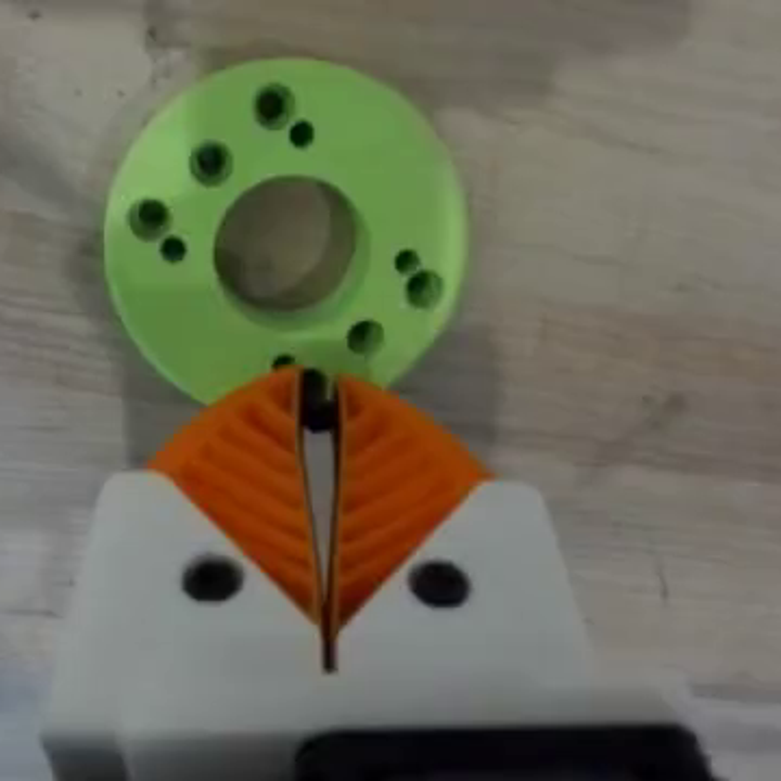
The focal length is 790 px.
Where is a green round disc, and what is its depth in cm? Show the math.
Position in the image: (283, 118)
Endpoints: (105, 242), (466, 210)
Span in the image = √((466 - 105)² + (242 - 210)²) = 362 px
Physical span ≈ 9.2 cm
Depth = focal length · physical span / span in the image = 790 · 9.2 / 362 = 20.1 cm
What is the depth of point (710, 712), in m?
0.29
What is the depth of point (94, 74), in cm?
18.8
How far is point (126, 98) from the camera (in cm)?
19.0
